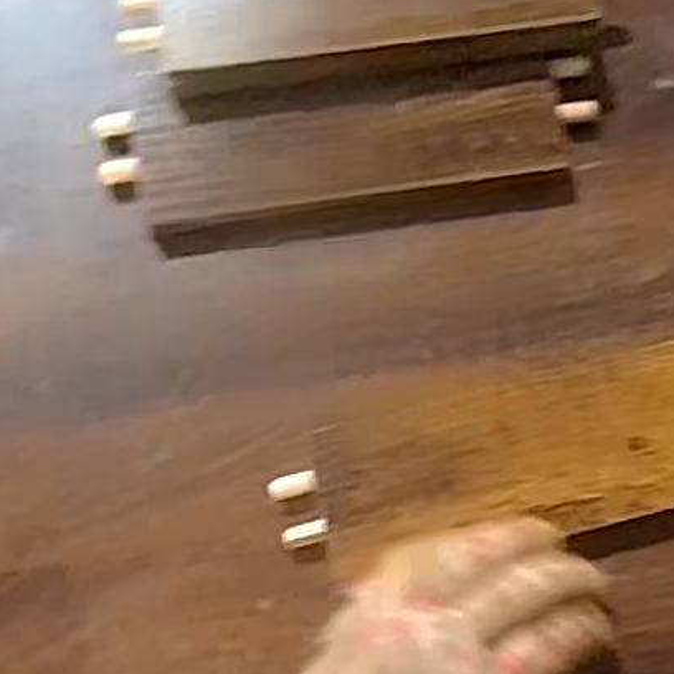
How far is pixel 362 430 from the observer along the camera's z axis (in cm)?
43.0

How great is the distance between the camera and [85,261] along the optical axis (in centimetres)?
45.6

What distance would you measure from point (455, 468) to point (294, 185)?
0.442 feet

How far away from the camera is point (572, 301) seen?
0.45 metres

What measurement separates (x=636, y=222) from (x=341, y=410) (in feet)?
0.50

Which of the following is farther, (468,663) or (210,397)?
(210,397)

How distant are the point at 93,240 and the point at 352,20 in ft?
0.46

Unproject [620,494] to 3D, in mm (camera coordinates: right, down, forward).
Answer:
(113, 63, 425)

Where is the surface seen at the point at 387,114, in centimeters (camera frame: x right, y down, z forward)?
(2.1, -9.1, 45.4)

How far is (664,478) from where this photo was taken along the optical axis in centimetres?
42.7

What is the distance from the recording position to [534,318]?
44.8 centimetres

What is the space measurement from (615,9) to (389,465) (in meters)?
0.22

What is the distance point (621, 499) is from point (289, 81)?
0.710 ft

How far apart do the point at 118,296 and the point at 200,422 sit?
0.211ft

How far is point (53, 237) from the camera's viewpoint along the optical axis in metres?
0.46

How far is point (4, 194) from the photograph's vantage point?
1.514 ft

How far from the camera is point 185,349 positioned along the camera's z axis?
0.45m

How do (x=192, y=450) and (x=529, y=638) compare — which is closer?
(x=529, y=638)

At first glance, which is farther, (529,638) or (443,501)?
(443,501)

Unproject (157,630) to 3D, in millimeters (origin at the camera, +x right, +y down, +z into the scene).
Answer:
(-71, 117, 425)

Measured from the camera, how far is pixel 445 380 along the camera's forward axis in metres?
0.44
